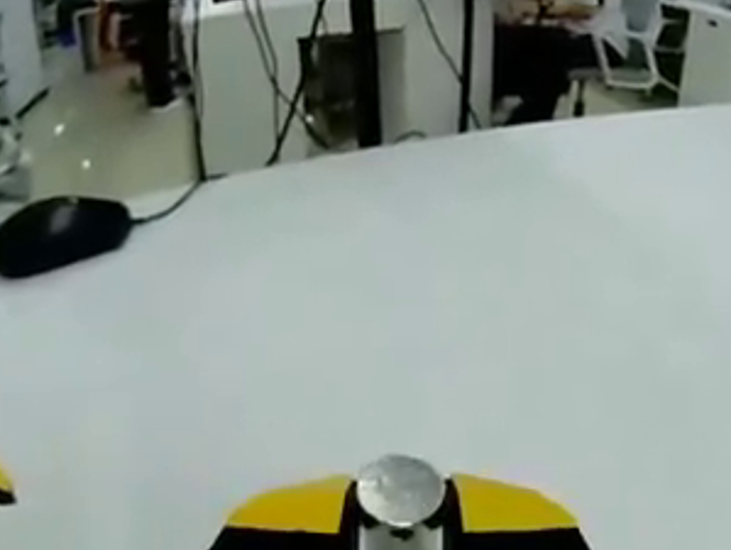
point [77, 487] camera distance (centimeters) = 17.0
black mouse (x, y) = [62, 233]
